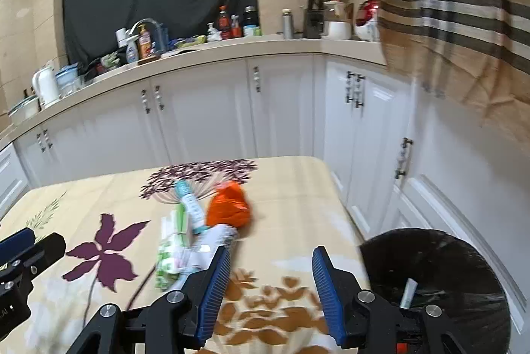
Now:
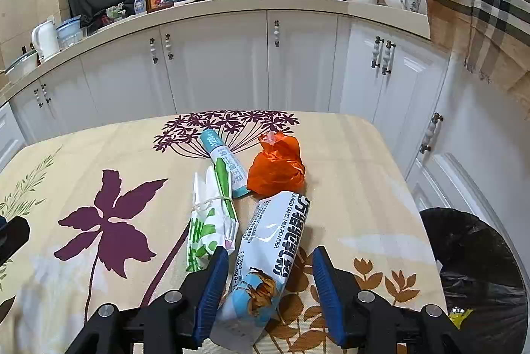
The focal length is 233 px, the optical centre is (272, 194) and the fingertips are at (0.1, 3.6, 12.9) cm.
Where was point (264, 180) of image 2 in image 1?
[214, 218]
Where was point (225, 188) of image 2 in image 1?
[181, 225]
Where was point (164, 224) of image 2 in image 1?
[145, 254]
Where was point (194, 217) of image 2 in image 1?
[161, 249]
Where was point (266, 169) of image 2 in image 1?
[215, 209]
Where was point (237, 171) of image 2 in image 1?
[200, 213]
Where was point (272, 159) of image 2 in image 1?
[219, 201]
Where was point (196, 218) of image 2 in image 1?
[162, 248]
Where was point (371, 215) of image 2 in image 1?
[304, 241]
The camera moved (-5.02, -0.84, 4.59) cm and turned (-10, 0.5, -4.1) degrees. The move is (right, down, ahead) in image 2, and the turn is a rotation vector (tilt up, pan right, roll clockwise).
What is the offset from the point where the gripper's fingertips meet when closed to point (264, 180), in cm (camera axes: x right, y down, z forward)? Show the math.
In image 1: (214, 218)
Lens distortion: small
Corrected for the turn = (214, 218) rotated by (10, -0.5, 4.1) degrees = (212, 173)
Shift in x = 212 − 264 = -52 px
Pixels from centre = 212 − 272 = -60 px
Depth = (focal length × move right − pixels from centre × move ahead) ÷ shift = (233 × (-5.02) − (-60) × 4.59) ÷ (-52) = (-1169.66 − (-275.4)) ÷ (-52) = -894.26 ÷ (-52) = 17.2 cm
Right of the camera = (x − centre x) × depth ÷ focal length = (264 − 272) × 17.2 ÷ 233 = -0.6 cm
Down from the camera = (y − centre y) × depth ÷ focal length = (180 − 194) × 17.2 ÷ 233 = -1.0 cm
Offset = (right, down, depth) − fingertips = (-0.6, -1.0, 17.2) − (0.1, 3.6, 12.9) = (-0.7, -4.6, 4.3) cm
Would the fingertips close on that exact spot? no
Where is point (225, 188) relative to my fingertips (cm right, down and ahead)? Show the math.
In image 1: (181, 225)
Lens distortion: too large to triangulate
Depth ≈ 16.1 cm
Right of the camera = (x − centre x) × depth ÷ focal length = (225 − 272) × 16.1 ÷ 233 = -3.2 cm
Down from the camera = (y − centre y) × depth ÷ focal length = (188 − 194) × 16.1 ÷ 233 = -0.4 cm
Offset = (right, down, depth) − fingertips = (-3.2, -0.4, 16.1) − (0.1, 3.6, 12.9) = (-3.3, -4.0, 3.2) cm
Would the fingertips close on that exact spot? no
